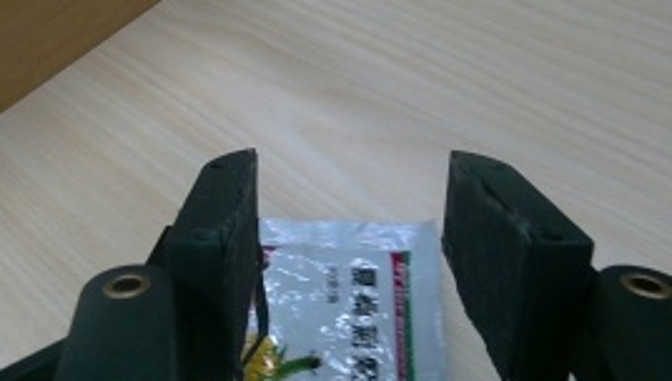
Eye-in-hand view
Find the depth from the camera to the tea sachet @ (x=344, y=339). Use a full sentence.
The camera is separated from the tea sachet @ (x=344, y=339) by 0.160 m.

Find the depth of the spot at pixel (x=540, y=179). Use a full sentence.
The camera is separated from the spot at pixel (x=540, y=179) by 0.192 m.

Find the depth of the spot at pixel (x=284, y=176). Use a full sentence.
The camera is separated from the spot at pixel (x=284, y=176) by 0.194 m.

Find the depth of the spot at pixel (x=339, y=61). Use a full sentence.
The camera is separated from the spot at pixel (x=339, y=61) by 0.226 m.

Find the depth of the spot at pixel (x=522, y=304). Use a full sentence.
The camera is separated from the spot at pixel (x=522, y=304) by 0.073 m.

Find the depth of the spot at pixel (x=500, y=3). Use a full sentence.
The camera is separated from the spot at pixel (x=500, y=3) by 0.243 m.

